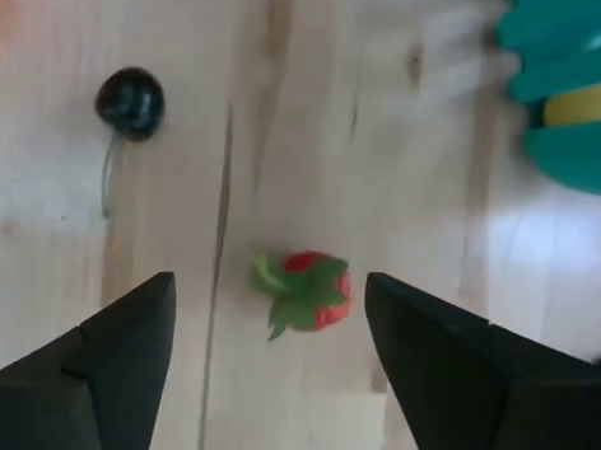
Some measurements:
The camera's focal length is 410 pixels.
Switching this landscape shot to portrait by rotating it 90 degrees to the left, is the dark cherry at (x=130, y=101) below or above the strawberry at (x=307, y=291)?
Below

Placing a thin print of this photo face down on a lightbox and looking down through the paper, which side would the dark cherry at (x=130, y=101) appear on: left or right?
Right

